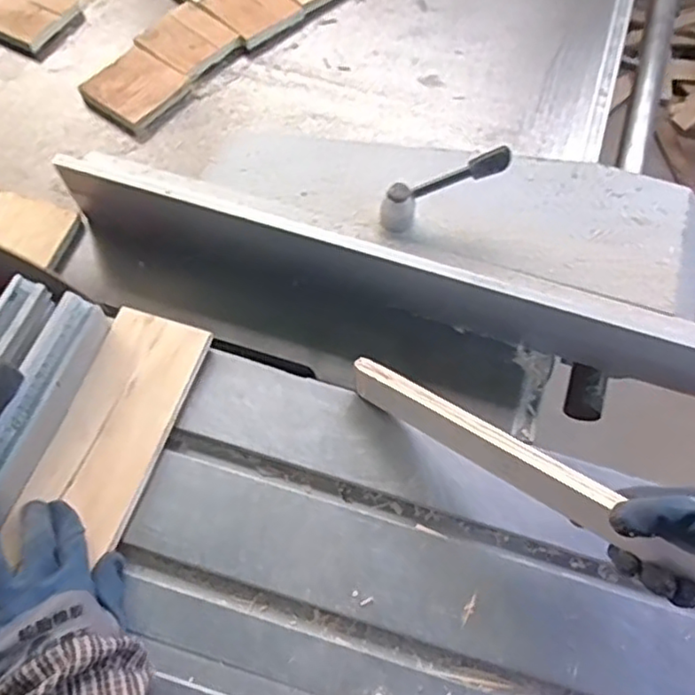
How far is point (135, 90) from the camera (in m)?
0.728
